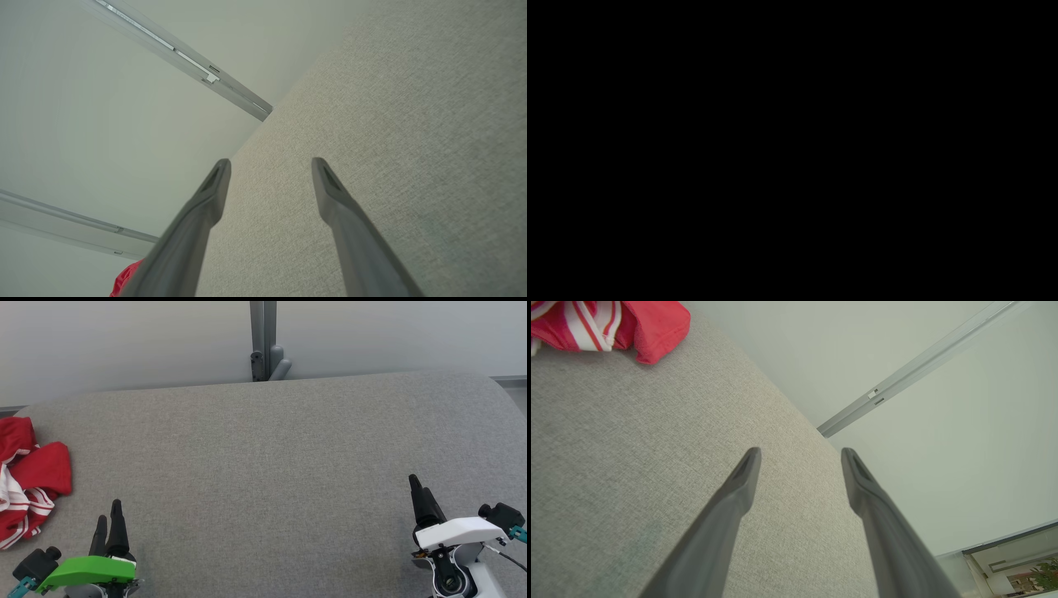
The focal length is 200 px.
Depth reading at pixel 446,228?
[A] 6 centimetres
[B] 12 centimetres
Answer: B
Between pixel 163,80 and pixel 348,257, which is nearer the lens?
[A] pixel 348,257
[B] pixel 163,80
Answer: A
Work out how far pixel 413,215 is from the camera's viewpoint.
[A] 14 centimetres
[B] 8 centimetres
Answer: A
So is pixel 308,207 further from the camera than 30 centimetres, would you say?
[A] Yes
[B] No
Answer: B
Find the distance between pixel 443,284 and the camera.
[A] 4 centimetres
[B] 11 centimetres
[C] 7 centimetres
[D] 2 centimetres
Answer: B
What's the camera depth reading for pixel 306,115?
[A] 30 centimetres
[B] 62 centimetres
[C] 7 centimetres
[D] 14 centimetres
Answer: A
